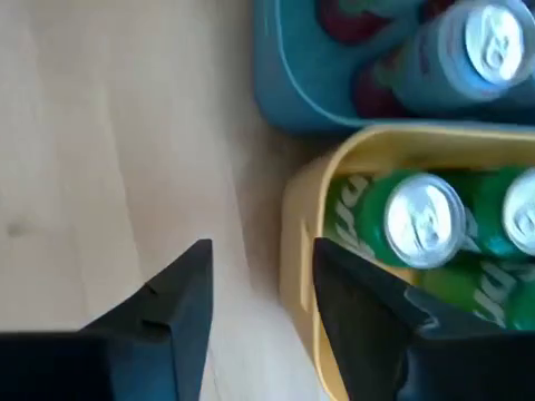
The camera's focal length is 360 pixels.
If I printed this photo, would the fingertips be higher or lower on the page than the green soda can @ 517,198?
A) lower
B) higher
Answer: A
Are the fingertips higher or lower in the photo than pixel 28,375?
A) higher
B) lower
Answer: A
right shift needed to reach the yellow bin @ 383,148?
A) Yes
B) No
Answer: A
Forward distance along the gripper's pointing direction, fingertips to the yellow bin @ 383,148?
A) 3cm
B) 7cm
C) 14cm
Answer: C
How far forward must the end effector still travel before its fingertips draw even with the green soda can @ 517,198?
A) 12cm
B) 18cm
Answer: A
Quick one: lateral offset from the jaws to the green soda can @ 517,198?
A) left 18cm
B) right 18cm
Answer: B
